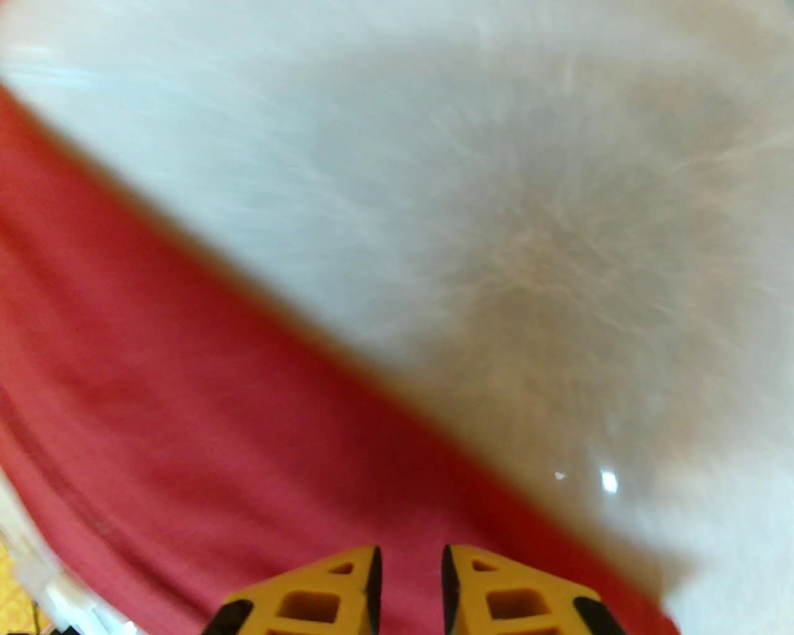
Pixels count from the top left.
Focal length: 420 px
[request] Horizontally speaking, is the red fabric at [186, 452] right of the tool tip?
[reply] no
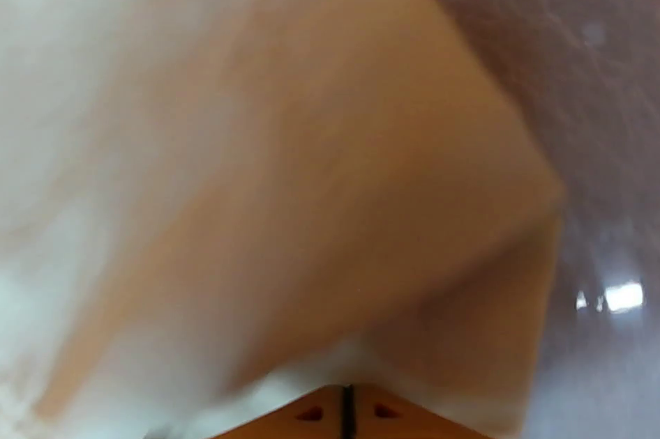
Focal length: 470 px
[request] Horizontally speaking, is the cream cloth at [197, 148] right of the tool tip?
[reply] no
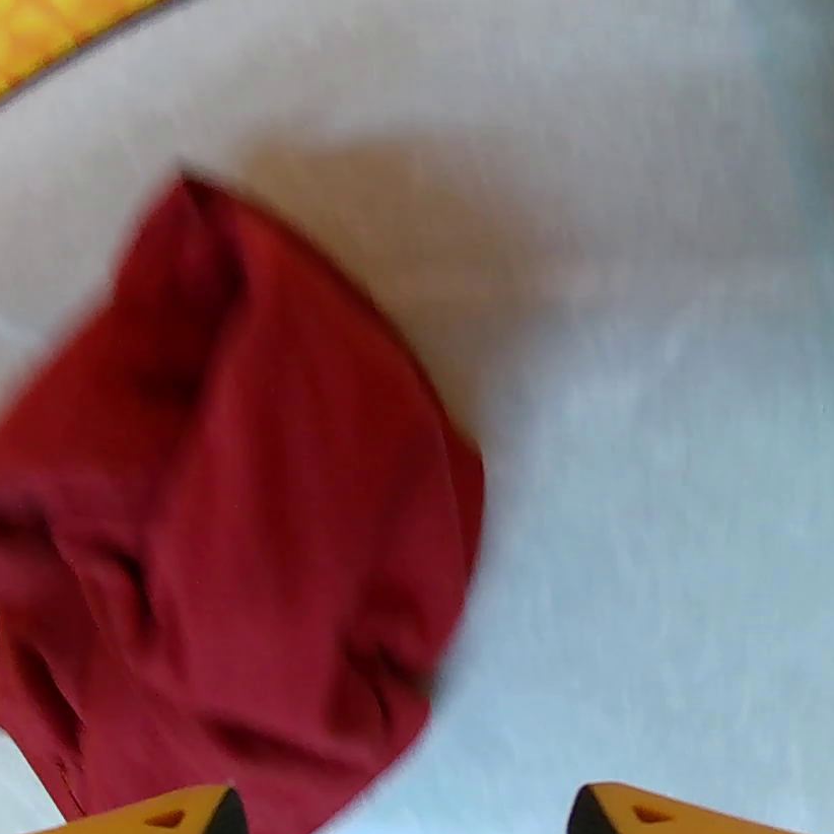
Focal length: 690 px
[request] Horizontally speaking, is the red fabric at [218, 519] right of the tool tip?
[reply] no
